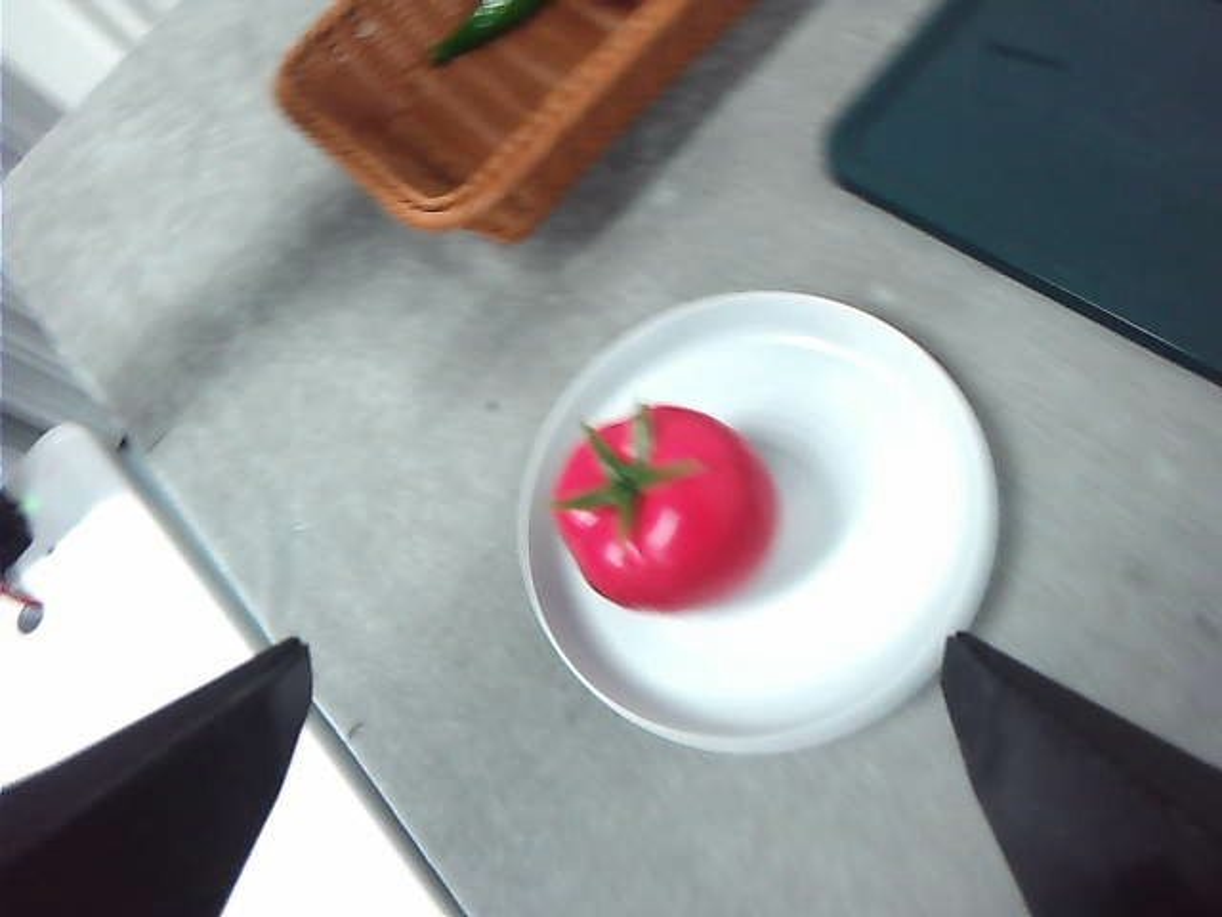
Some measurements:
Which is nearer in depth, the plate at (x=871, y=444) or the tomato at (x=663, y=507)?
A) the tomato B) the plate
Answer:
A) the tomato
How much jaw opening does the tomato at (x=663, y=507) require?
A) 20.6 cm B) 12.7 cm C) 4.8 cm D) 7.8 cm
Answer:
D) 7.8 cm
How wide does the plate at (x=871, y=444) measure?
A) 30.5 cm B) 11.3 cm C) 18.6 cm
Answer:
C) 18.6 cm
